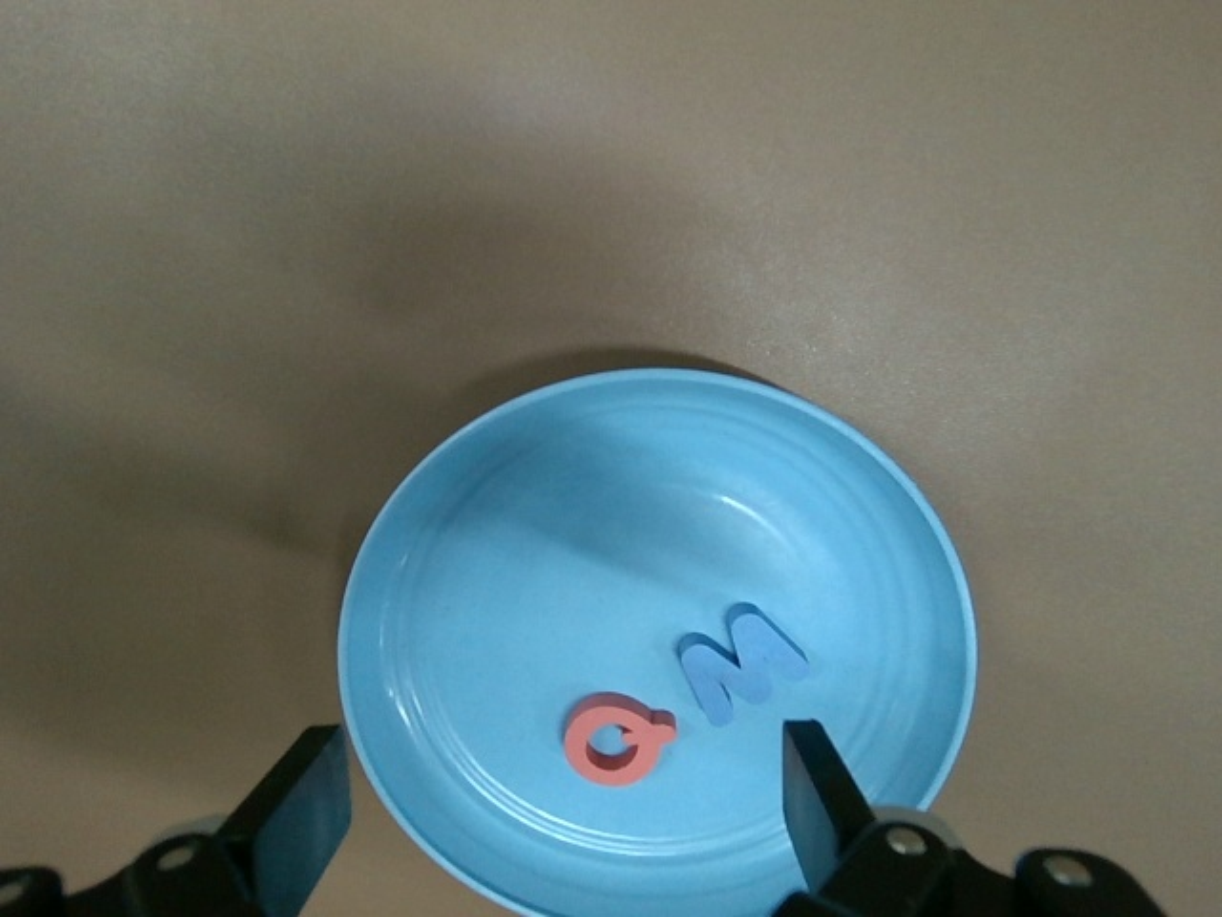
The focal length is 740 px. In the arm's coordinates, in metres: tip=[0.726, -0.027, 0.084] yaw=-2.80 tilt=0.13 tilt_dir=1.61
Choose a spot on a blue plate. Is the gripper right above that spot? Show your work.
Blue plate: pixel (587, 526)
Spot straight below the gripper: (589, 588)
Offset right in the picture ≈ 0.000 m
Offset up in the picture ≈ 0.021 m
Picture right, in the arm's axes = (cos(yaw), sin(yaw)) = (cos(-2.80), sin(-2.80)) = (-0.942, -0.335)
Picture up, in the arm's axes = (-sin(yaw), cos(yaw)) = (0.335, -0.942)
Move = offset right × picture right + offset up × picture up = 0.000 × (-0.942, -0.335) + 0.021 × (0.335, -0.942) = (0.007, -0.020) m
Goal = tip + move = (0.726, -0.027) + (0.007, -0.020) = (0.733, -0.047) m
Length of the move = √(0.007² + (-0.020)²) = 0.021 m
Lined up (within 0.02 m)? 0.021 ≥ 0.02, so no
